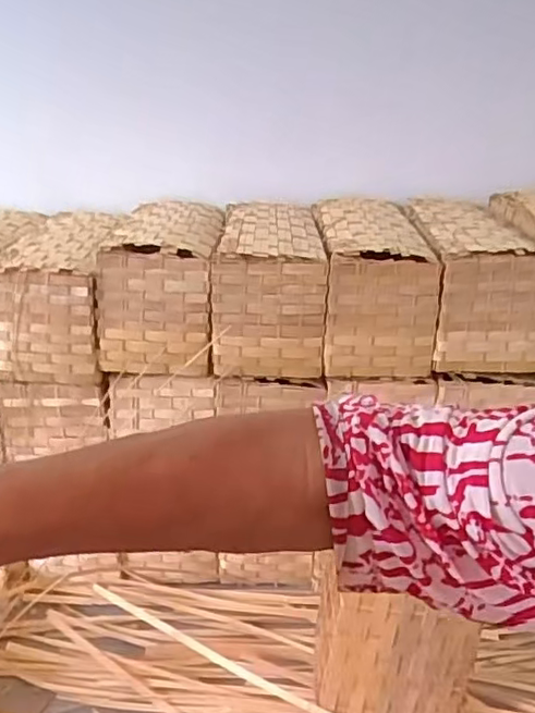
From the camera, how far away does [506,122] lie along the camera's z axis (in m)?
1.33

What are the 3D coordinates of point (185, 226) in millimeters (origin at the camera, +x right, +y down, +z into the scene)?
(-147, -233, 1165)

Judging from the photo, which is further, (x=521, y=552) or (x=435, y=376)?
(x=435, y=376)

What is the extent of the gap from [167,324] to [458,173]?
0.90 m

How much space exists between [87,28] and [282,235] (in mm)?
449

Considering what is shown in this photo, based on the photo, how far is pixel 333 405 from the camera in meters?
0.33

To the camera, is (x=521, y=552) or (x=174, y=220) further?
(x=174, y=220)

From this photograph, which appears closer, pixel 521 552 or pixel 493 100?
pixel 521 552

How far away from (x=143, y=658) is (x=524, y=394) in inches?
30.49

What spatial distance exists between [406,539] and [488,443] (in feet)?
0.21

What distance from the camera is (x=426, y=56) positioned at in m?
1.18

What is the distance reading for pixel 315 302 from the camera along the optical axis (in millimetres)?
1033

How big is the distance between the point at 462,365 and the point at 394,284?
18.2 cm

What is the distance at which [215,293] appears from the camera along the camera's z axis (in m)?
1.05

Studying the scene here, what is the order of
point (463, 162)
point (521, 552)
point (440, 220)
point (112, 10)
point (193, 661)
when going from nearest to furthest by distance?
point (521, 552) < point (112, 10) < point (193, 661) < point (440, 220) < point (463, 162)

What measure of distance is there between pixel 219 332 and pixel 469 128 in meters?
0.73

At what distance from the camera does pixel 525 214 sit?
118.2 cm

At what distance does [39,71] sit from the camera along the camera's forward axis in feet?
4.02

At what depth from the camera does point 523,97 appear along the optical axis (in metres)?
1.25

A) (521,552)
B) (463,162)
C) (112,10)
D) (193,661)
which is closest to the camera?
(521,552)

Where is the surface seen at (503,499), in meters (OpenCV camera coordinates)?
(0.100, 0.060, 0.274)

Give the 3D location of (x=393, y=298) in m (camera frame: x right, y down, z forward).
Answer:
(0.200, -0.091, 1.030)

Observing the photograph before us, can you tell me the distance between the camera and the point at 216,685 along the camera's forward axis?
102.6cm
